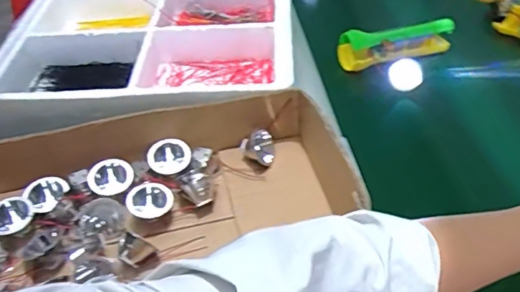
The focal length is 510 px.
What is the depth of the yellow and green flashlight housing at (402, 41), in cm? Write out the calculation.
Opposite edges: (337, 42), (455, 28)
Actual size ≈ 17.6 cm
Size in pixels = sqrt((455 - 337)^2 + (42 - 28)^2) = 119 px
Depth = focal length * actual size / size in pixels = 510 * 17.6 / 119 = 75.4 cm
